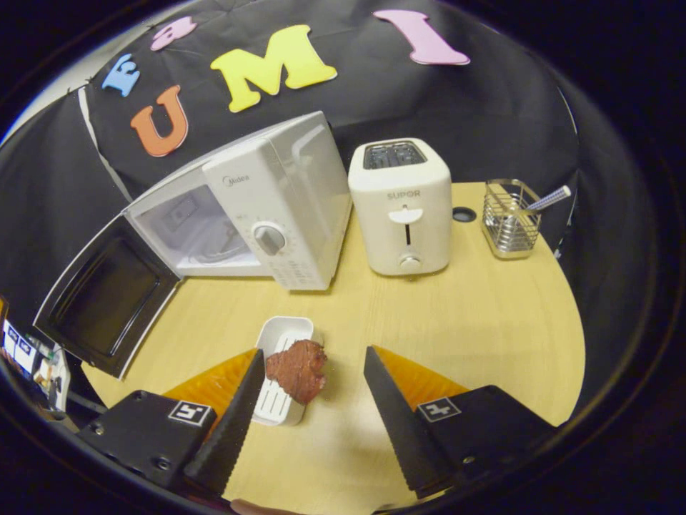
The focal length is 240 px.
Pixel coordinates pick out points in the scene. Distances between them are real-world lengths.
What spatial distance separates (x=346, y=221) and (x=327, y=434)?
39.1 centimetres

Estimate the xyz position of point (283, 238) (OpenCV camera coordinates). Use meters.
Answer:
(-0.071, -0.026, 0.268)

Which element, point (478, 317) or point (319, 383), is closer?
point (319, 383)

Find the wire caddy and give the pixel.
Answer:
[509, 217]

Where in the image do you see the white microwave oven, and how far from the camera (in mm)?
(280, 207), 234 mm

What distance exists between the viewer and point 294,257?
11.52 inches

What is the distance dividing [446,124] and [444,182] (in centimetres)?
40.5

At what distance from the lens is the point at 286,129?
0.787 feet

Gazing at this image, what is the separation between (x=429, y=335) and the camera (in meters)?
0.258

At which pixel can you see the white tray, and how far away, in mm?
[280, 343], 278 mm

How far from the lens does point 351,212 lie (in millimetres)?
495

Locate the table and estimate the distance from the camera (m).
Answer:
(472, 335), 0.241 m

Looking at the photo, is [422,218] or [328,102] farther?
[328,102]

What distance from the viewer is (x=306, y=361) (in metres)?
0.181

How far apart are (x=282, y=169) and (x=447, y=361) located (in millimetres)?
310

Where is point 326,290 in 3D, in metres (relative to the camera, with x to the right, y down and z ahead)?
(-0.025, 0.057, 0.352)

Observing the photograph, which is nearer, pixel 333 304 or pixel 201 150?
pixel 333 304

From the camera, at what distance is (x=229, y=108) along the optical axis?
1.610 ft

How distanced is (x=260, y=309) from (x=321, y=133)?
35.8 centimetres

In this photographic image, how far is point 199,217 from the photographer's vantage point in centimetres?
52.5

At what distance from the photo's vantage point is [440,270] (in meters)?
0.333

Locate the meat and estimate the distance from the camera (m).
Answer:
(299, 368), 0.179 m
